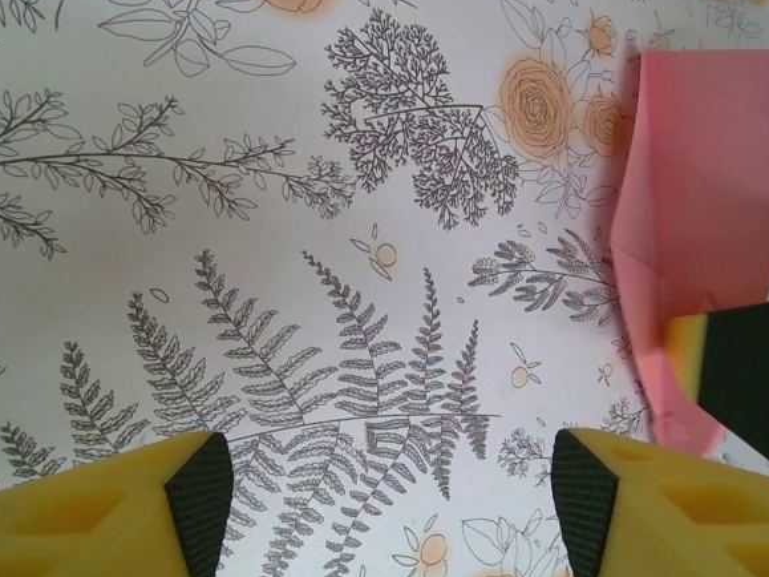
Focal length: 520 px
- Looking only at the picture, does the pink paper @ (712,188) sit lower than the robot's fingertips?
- no
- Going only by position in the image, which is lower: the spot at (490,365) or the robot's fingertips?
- the robot's fingertips
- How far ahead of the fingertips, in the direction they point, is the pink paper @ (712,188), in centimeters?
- roughly 14 cm
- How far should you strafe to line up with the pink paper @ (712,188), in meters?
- right 0.13 m
